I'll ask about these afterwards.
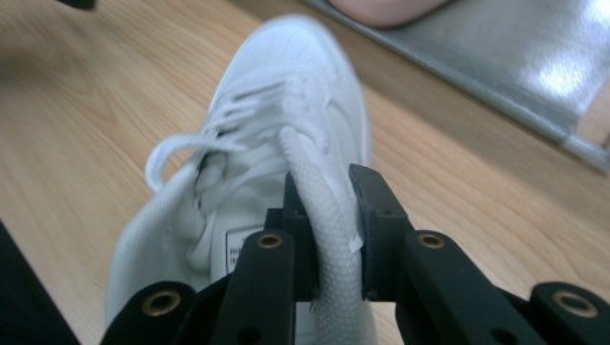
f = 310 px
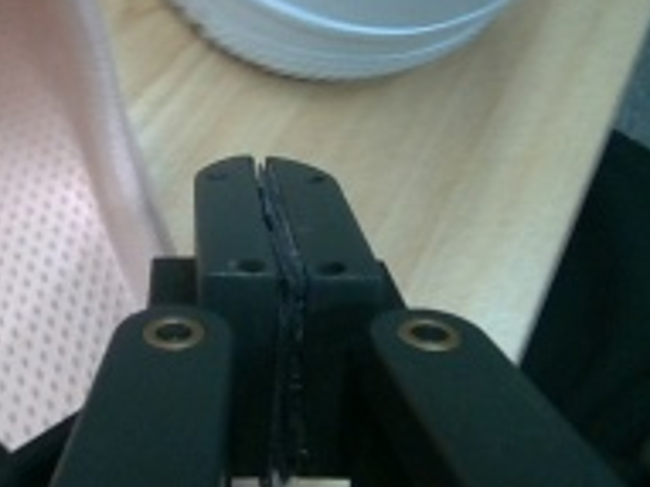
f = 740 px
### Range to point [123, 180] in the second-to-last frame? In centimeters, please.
22.4

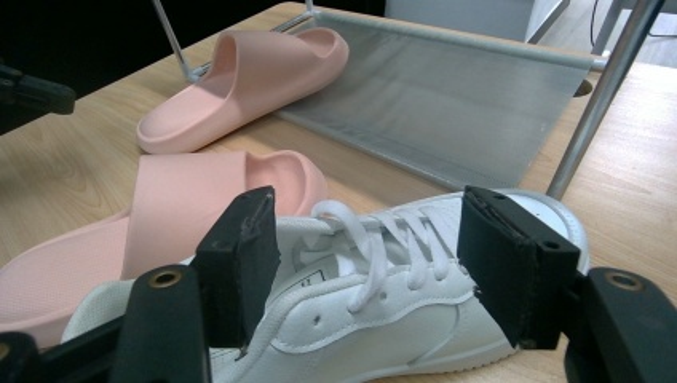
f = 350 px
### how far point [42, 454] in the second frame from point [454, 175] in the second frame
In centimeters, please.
11.4

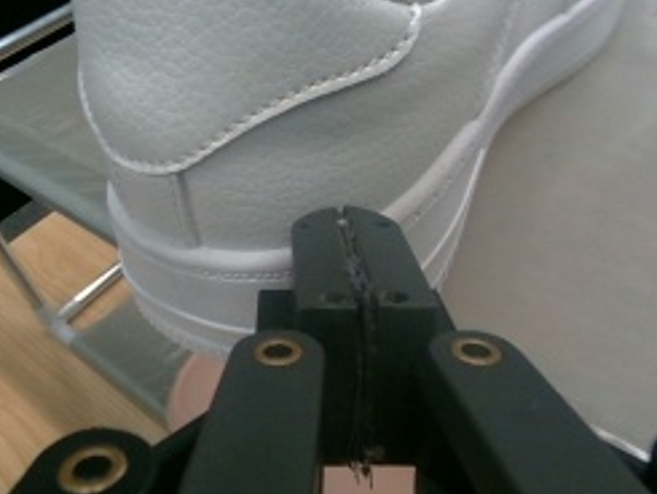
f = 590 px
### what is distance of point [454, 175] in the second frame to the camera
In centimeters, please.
15.9

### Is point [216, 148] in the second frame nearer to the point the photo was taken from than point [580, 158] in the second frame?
yes

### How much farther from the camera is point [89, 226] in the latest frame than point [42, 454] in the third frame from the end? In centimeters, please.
12.9

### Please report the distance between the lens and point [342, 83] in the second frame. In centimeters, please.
15.8

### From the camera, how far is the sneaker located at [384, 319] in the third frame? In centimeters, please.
14.3

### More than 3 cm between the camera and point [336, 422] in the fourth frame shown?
yes

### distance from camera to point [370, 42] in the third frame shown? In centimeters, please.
50.4

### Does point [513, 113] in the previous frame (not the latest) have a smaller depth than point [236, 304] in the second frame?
no

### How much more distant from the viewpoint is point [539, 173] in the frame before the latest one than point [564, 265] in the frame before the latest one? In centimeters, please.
22.8

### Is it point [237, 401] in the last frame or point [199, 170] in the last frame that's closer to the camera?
point [237, 401] in the last frame

